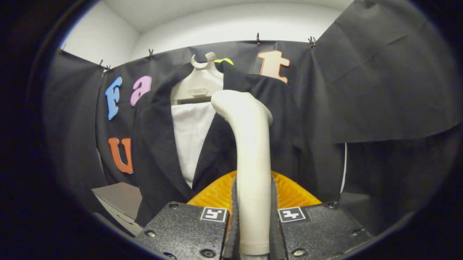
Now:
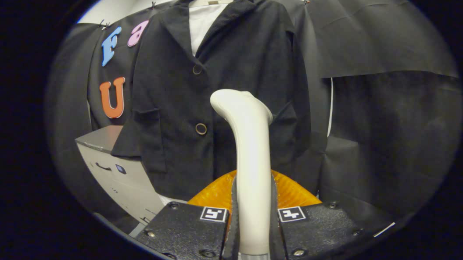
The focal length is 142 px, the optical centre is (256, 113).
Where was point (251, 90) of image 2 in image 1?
hidden
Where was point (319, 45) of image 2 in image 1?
[331, 104]
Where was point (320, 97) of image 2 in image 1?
[333, 160]
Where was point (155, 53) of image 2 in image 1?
[145, 171]
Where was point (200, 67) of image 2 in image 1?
hidden
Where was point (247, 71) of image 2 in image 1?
hidden
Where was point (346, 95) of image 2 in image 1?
[360, 157]
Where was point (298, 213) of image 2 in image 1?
on the gripper
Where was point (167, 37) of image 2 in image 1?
[150, 155]
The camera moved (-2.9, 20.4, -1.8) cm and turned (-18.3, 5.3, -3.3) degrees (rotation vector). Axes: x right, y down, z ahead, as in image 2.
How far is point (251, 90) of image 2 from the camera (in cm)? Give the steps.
Same point in image 1: hidden, so can't triangulate
Depth by eye ≈ 26.6 cm
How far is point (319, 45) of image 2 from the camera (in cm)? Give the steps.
Same point in image 1: (331, 104)
Lens distortion: too large to triangulate
Depth by eye ≈ 67.0 cm
